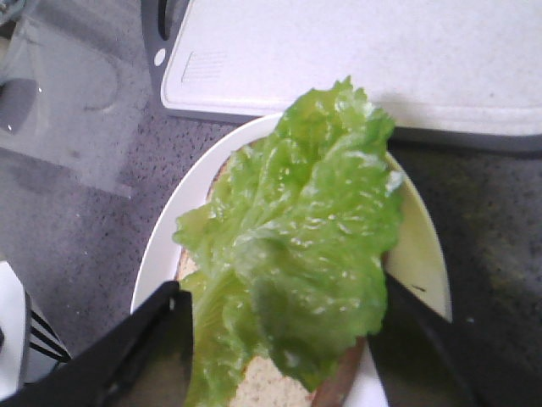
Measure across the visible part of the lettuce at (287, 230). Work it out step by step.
Physical span: about 8.7 cm
Endpoints: (279, 121), (299, 381)
Apparent span = sqrt((299 - 279)^2 + (381 - 121)^2) = 261 px
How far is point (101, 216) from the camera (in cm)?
35.8
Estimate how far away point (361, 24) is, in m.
0.205
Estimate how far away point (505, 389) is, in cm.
6.3
